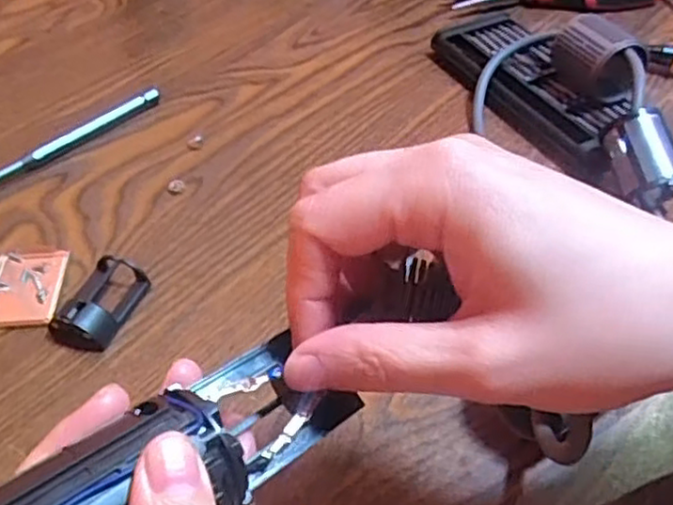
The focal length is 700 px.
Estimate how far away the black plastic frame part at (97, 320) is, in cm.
33.0
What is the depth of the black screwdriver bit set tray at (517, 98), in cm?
45.0
